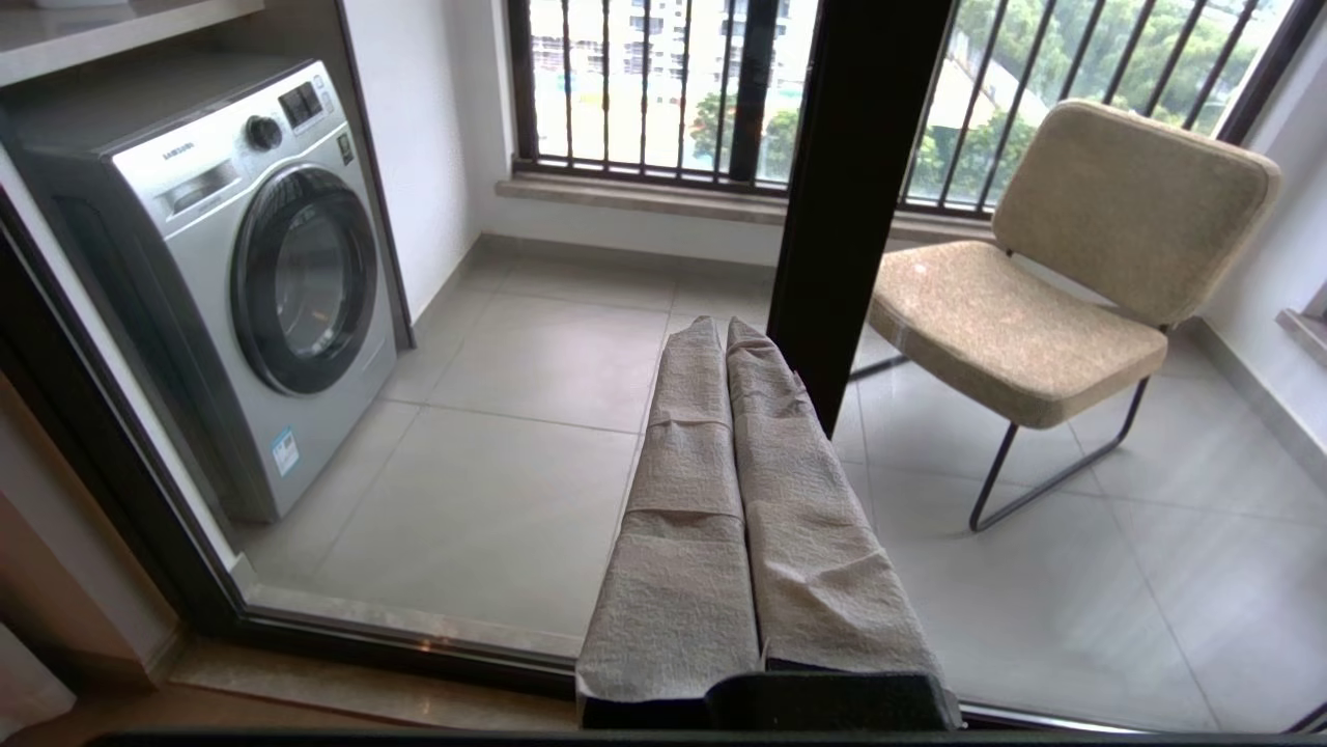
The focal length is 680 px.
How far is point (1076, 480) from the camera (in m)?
1.661
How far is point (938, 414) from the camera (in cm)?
180.4
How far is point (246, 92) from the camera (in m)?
1.180
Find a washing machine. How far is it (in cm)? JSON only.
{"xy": [191, 151], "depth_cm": 107.2}
